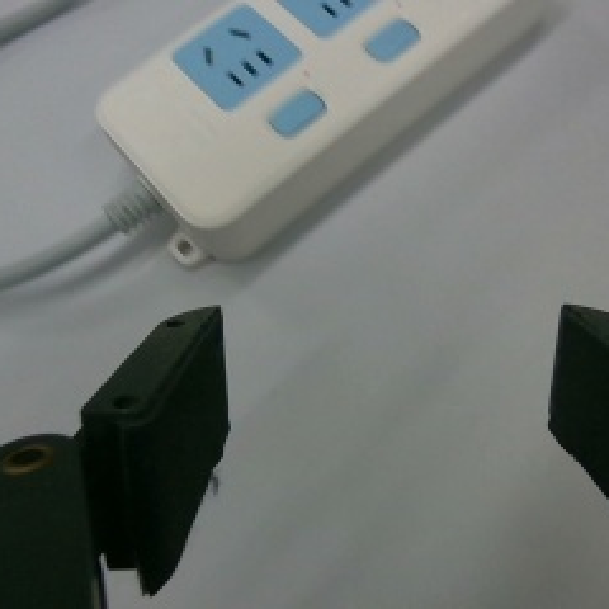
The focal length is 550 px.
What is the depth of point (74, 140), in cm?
21.8
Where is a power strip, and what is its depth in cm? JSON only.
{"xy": [262, 107], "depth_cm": 18.1}
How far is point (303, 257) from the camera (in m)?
0.196
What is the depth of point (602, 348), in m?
0.085
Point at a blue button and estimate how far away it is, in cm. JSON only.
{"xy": [300, 110], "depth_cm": 17.9}
